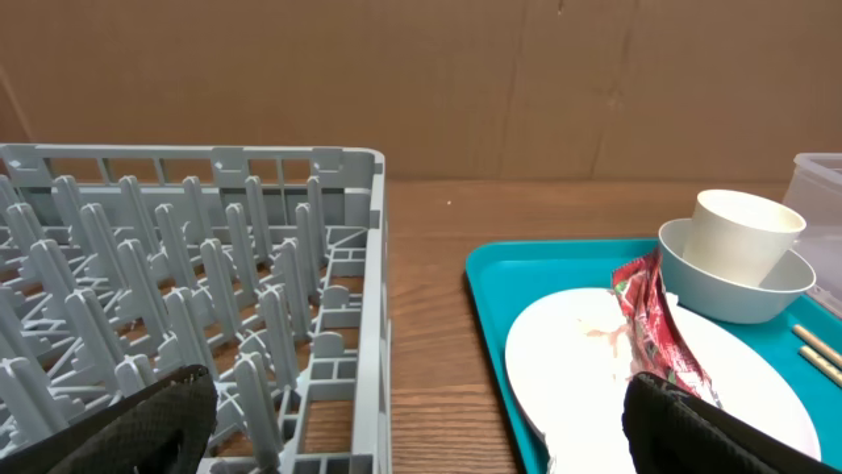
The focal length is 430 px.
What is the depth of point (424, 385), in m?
0.301
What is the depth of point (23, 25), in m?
0.502
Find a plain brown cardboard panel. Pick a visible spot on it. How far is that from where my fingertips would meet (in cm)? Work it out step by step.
Where the fingertips would meet: pixel (417, 389), depth ≈ 9.5 cm
Plain brown cardboard panel: pixel (526, 79), depth ≈ 56.5 cm
Forward = object depth - fingertip depth = 56.5 - 9.5 = 47.0 cm
Right of the fingertips ≈ 14.0 cm
Down from the fingertips ≈ -24.4 cm
Distance = √(forward² + right² + down²) = √(47.0² + 14.0² + (-24.4)²) = 54.8 cm
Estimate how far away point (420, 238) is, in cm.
47.4
